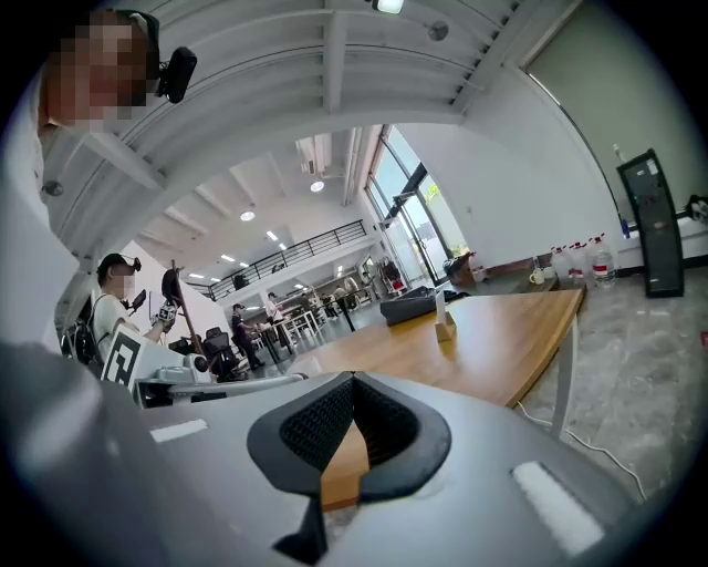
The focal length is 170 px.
what's the real distance the holder near 445,330 to the spot at 287,151
Measure in metres. No need to be exact.
Answer: Roughly 5.4 m
Depth comparison between the spot at 413,274 and the holder near 445,330: which is farther?
Answer: The spot at 413,274
Of the spot at 347,182 and the spot at 242,353, which one is farther from the camera?
Answer: The spot at 347,182
Depth of the spot at 486,229 from the viewer, in metres? No need to be exact.
Answer: Roughly 2.2 m
